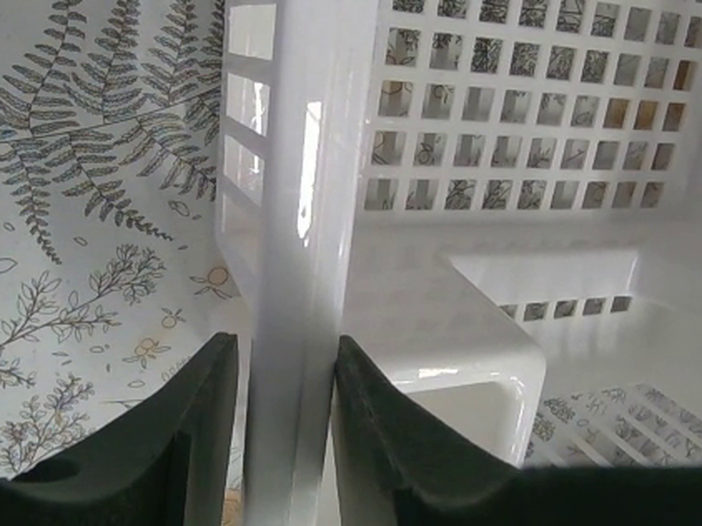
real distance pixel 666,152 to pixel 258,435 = 30.4 cm
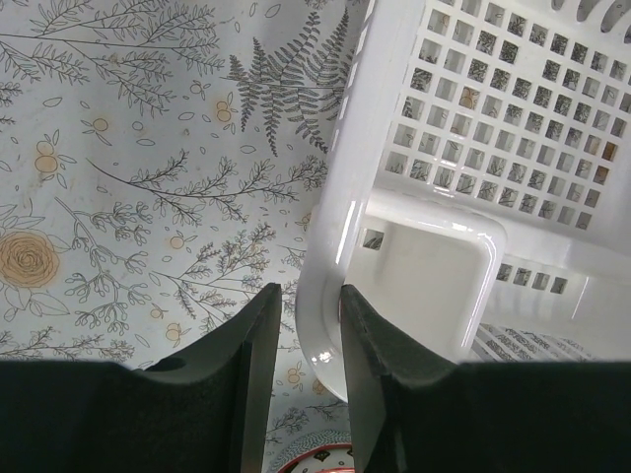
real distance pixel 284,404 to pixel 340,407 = 4.8 cm
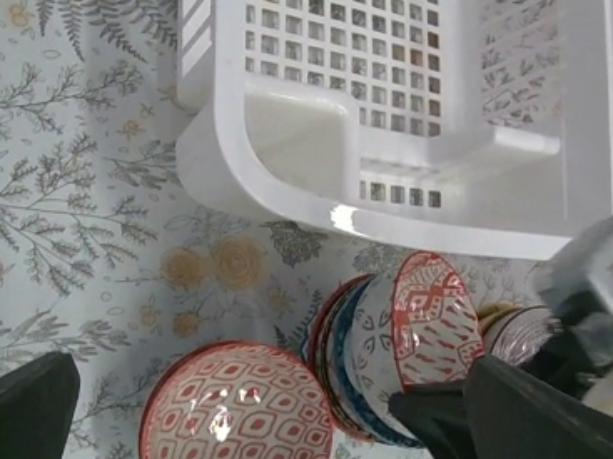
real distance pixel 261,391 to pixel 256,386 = 0.6 cm
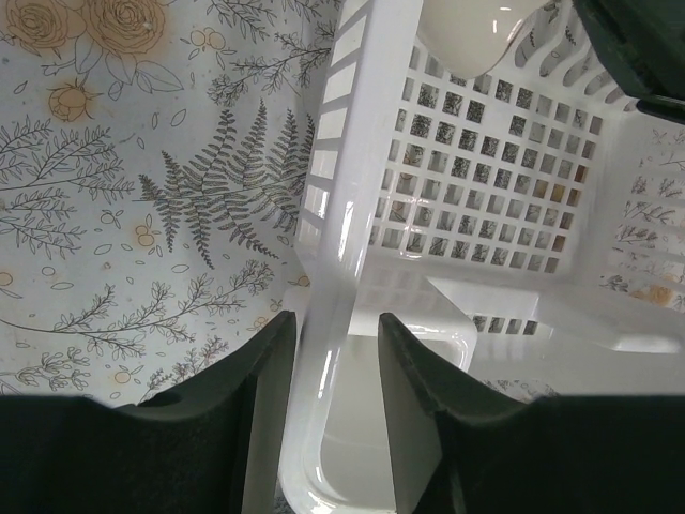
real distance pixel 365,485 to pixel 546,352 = 26.4 cm
